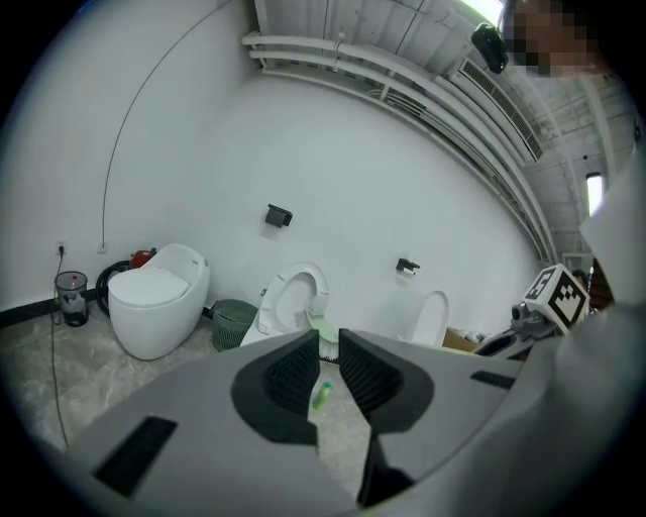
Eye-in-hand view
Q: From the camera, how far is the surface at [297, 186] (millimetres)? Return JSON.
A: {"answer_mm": 1142}
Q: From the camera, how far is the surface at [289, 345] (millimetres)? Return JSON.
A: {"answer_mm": 79}
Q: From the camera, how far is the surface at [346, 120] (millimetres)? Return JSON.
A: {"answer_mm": 1124}
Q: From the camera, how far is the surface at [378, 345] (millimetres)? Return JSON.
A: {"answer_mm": 76}
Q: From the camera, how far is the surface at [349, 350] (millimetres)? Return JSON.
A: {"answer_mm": 91}
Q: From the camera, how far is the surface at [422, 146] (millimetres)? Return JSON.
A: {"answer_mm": 1217}
